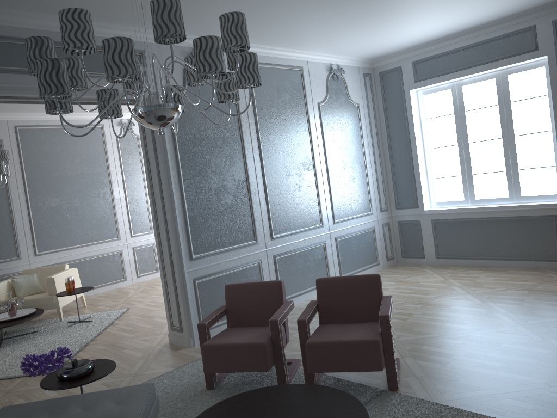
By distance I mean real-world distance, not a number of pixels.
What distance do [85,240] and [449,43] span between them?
5.74m

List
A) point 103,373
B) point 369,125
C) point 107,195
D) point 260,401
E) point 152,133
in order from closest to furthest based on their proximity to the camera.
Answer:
1. point 260,401
2. point 103,373
3. point 152,133
4. point 369,125
5. point 107,195

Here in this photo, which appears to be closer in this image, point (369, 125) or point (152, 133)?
point (152, 133)

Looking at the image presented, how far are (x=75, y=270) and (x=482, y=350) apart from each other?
516 cm

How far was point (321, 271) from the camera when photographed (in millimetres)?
5485

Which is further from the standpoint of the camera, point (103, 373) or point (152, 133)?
point (152, 133)

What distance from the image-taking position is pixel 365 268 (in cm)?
605

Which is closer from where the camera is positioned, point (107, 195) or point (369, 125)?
point (369, 125)

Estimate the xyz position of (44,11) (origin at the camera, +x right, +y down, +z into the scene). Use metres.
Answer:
(-1.64, -1.33, 3.39)

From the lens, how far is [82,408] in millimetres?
2388

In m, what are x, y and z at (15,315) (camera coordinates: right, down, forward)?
(-2.91, 1.27, 5.33)

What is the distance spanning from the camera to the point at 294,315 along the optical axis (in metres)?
4.77

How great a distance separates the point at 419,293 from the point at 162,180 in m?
2.82

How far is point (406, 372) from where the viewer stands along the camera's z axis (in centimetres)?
314

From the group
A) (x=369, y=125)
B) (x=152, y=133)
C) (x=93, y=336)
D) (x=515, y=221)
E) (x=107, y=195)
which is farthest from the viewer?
(x=107, y=195)

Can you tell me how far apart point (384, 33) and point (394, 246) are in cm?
283

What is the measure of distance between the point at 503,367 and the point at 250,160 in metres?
2.88

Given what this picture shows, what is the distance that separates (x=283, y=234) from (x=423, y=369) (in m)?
2.27

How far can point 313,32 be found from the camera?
15.6ft

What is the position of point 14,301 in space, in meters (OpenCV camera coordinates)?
(-2.92, 1.11, 5.34)

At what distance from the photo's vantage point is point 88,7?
3.44m

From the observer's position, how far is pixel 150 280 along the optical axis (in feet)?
25.9

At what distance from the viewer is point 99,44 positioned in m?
3.81
